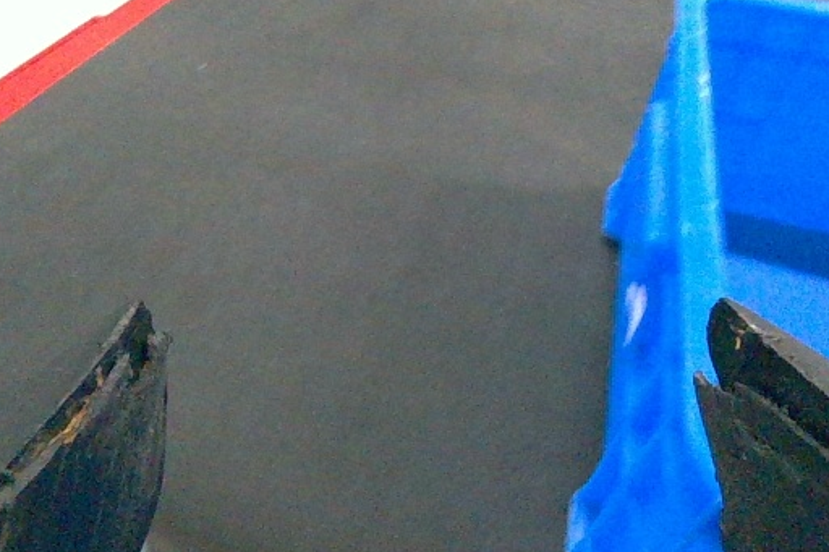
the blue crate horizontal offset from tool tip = 24.3 cm right
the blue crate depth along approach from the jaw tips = 29.5 cm
